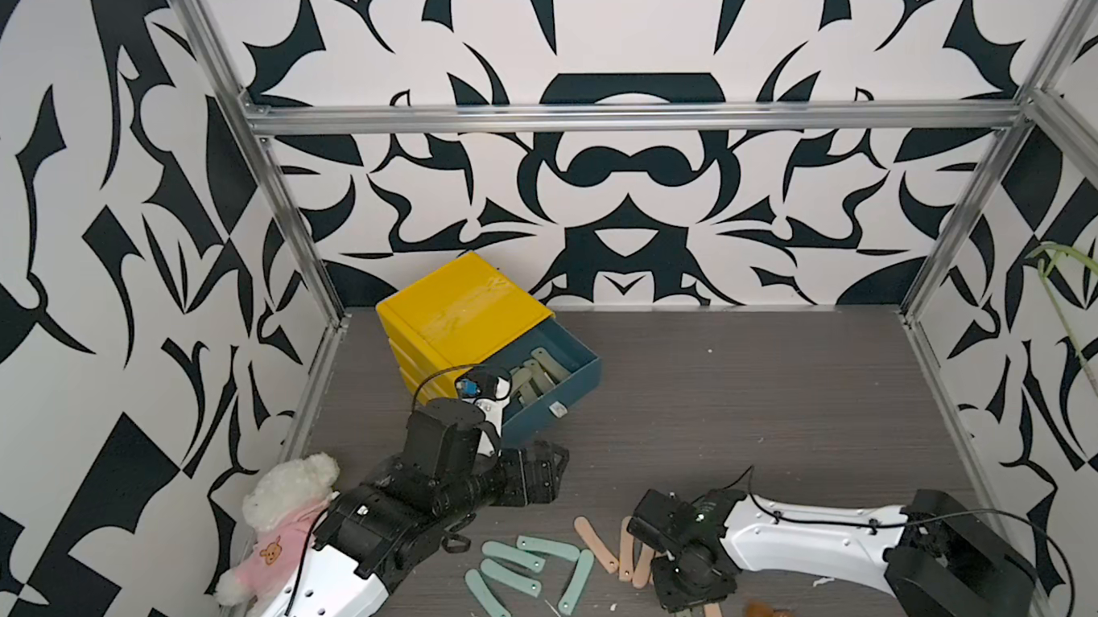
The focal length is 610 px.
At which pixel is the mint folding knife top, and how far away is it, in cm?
(568, 553), 90.8 cm
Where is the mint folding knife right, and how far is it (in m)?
(575, 583), 0.879 m
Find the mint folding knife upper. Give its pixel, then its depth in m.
(493, 549), 0.907 m
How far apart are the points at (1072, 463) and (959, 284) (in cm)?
39.5
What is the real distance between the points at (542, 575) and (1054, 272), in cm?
86.2
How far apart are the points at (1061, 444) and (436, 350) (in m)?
0.913
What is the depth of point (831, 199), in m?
1.085
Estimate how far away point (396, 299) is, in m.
0.930
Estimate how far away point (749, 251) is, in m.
1.167
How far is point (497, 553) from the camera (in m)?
0.906
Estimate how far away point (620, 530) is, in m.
0.929
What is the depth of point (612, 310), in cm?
123.6
